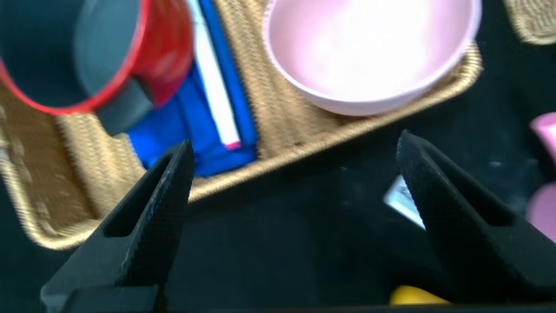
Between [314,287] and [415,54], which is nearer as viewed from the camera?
[415,54]

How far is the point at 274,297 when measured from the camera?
293 millimetres

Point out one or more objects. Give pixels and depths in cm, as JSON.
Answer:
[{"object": "bowl", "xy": [369, 52], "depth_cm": 27.1}]

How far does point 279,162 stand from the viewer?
0.229 meters

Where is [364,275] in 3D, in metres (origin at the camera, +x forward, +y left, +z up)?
(0.288, -0.095, -0.123)

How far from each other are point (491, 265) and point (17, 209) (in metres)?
0.429

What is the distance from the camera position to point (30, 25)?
23.6cm

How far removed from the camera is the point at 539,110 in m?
0.280

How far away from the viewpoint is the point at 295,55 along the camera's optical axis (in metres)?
0.258

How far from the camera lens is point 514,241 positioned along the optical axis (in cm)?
7.0

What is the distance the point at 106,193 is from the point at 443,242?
314mm

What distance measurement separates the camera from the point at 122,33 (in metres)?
0.262

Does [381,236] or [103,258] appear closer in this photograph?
[103,258]

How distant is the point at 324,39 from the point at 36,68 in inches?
10.05

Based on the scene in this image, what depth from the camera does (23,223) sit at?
317 mm

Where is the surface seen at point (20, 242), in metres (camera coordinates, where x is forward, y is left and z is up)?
(0.316, 0.286, -0.098)

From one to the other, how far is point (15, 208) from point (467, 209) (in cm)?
42.8

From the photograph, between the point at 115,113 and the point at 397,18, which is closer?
the point at 115,113
